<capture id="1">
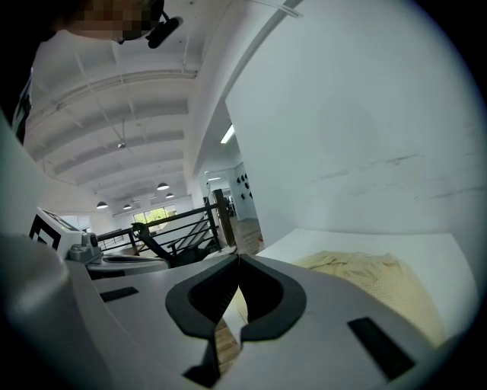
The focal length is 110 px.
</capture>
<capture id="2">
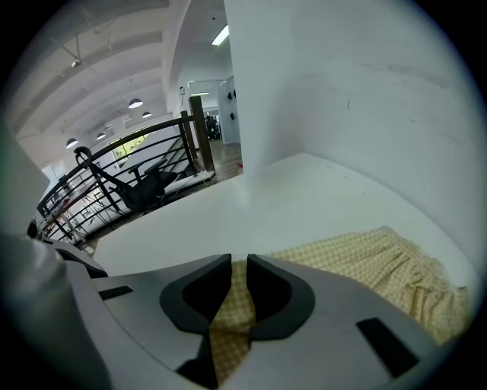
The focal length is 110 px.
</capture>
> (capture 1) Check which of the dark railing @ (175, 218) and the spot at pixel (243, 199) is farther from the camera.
the spot at pixel (243, 199)
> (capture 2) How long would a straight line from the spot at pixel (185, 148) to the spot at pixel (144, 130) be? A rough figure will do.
0.6m
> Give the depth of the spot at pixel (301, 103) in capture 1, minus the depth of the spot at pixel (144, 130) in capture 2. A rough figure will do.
-0.6m
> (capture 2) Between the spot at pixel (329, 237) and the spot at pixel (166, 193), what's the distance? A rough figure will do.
2.0m
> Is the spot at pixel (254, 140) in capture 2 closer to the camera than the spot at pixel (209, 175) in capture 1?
yes
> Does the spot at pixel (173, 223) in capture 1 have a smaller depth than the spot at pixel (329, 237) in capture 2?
no
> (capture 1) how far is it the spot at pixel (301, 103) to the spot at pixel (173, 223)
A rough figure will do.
2.7m
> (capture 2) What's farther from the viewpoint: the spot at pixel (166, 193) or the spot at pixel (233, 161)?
the spot at pixel (233, 161)
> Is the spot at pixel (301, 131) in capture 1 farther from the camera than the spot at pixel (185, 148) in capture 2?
no
